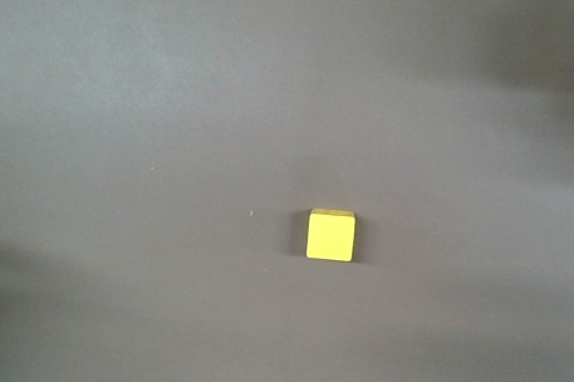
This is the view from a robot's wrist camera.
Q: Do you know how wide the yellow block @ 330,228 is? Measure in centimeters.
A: 4.9 cm
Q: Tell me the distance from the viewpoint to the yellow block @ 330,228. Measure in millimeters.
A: 533 mm
